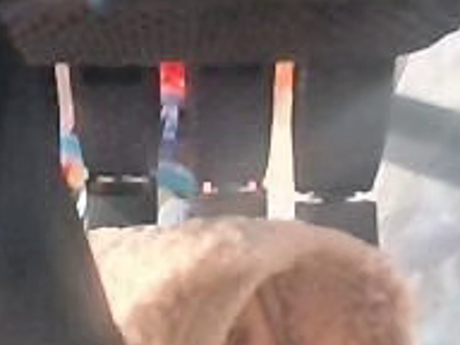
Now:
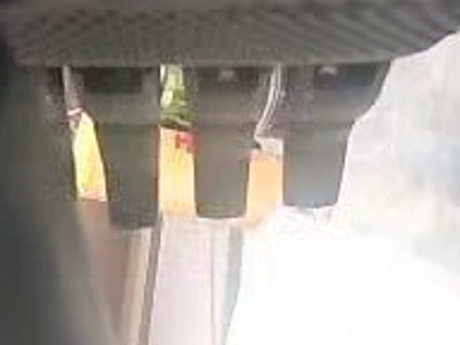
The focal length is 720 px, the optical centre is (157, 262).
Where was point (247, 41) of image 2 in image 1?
on the gripper
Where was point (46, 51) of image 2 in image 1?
on the gripper
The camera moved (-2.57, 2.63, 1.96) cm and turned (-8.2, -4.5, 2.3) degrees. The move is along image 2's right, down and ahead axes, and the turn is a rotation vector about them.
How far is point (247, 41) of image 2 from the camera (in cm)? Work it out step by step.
In image 1: it moves with the camera, so can't triangulate
Estimated depth ≈ 7.3 cm
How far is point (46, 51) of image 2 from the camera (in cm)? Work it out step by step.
In image 1: it moves with the camera, so can't triangulate
Estimated depth ≈ 7.2 cm
